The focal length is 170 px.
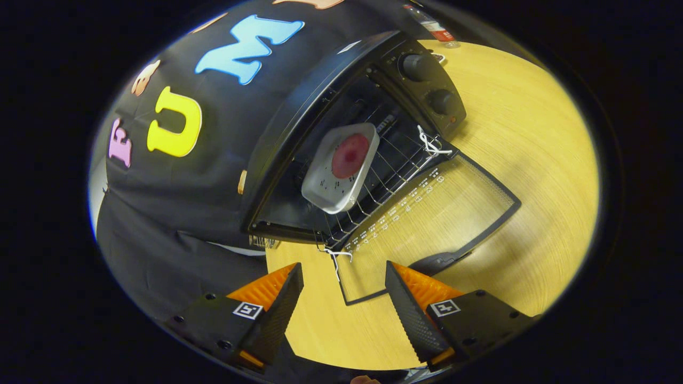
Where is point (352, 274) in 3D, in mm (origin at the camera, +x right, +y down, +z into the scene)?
(11, 161, 271)

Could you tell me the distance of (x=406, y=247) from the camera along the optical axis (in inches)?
8.48

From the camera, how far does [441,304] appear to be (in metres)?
0.061

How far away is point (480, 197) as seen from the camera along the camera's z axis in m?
0.155

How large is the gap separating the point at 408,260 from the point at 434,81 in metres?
0.258

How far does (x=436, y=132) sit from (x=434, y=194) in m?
0.098

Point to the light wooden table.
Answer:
(533, 176)

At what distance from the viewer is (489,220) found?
0.136m

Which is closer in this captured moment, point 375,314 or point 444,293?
point 444,293

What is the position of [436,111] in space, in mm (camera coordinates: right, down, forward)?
(108, -115, 162)

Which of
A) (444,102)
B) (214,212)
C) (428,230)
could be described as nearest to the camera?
(444,102)

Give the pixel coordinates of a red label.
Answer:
[435,26]

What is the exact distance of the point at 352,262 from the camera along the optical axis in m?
0.286

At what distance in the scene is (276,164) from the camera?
15.6cm

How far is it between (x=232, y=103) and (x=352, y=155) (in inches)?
18.35

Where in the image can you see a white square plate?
[342,168]

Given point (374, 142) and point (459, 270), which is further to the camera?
point (374, 142)

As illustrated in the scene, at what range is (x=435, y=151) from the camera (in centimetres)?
17.6

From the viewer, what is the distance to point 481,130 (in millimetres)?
172

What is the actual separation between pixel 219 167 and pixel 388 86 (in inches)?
24.55

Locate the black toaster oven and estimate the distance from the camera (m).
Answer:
(298,112), 0.135 m

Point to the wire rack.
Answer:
(389, 171)
